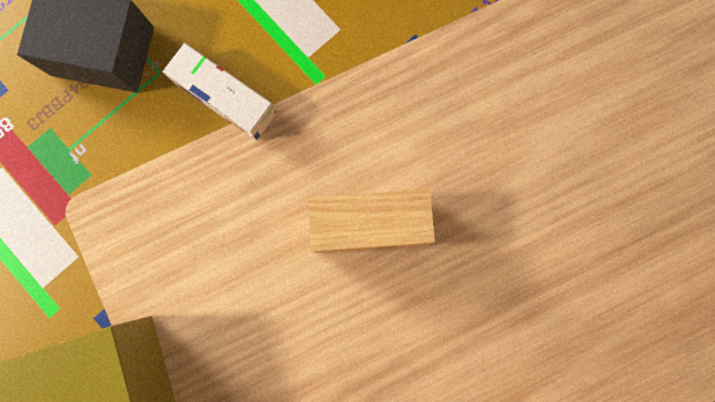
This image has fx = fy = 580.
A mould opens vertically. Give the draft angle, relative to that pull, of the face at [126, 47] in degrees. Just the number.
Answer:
1
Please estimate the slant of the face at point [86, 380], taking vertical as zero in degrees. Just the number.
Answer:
90
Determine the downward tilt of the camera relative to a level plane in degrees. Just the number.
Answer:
84
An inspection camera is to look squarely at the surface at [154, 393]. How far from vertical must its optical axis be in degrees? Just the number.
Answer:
90
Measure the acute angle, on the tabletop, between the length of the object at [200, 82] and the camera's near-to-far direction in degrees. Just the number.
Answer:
58
